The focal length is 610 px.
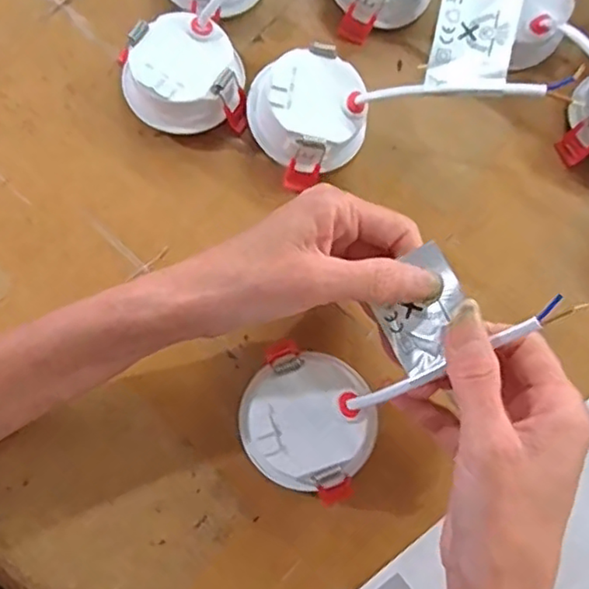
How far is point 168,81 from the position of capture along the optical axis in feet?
1.149

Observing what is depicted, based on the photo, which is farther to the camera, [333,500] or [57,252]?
[57,252]

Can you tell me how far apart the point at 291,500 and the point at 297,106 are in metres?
0.219

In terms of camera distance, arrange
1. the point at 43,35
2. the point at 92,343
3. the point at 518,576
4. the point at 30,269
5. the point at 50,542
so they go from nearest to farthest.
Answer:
the point at 518,576 → the point at 92,343 → the point at 50,542 → the point at 30,269 → the point at 43,35

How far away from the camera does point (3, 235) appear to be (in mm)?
356

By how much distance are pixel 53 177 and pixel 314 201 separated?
18.0 cm

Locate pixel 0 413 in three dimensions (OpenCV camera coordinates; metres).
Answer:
(-0.143, 0.058, 0.286)

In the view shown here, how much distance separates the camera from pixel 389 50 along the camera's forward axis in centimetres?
40.4

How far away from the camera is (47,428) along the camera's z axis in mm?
332

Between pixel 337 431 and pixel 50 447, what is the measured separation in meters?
0.160

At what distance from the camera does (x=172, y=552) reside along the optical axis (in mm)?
315

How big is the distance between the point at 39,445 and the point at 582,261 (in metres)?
0.330

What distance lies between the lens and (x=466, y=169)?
15.20 inches

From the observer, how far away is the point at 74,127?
14.80 inches

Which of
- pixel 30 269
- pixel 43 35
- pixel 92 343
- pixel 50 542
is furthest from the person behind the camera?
pixel 43 35

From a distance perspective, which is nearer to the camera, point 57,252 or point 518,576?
point 518,576

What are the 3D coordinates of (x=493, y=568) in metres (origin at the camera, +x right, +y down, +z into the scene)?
(0.075, 0.105, 0.233)

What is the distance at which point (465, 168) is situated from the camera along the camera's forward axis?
1.268ft

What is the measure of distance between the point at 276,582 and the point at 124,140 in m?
0.271

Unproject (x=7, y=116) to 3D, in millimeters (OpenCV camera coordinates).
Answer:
(-178, -110, 375)

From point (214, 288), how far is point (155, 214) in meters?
0.120

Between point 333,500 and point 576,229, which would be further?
point 576,229

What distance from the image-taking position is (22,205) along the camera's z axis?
0.361 m
